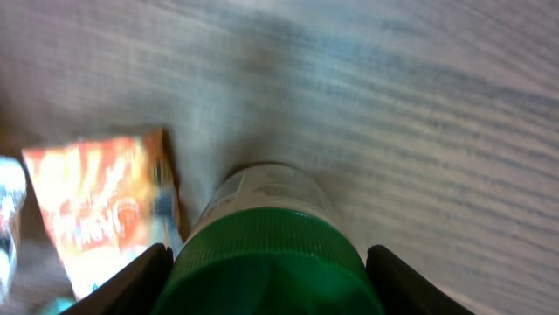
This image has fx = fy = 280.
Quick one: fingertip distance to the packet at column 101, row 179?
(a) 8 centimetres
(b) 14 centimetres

a

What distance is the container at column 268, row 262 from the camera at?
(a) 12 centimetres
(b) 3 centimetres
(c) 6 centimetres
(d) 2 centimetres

c

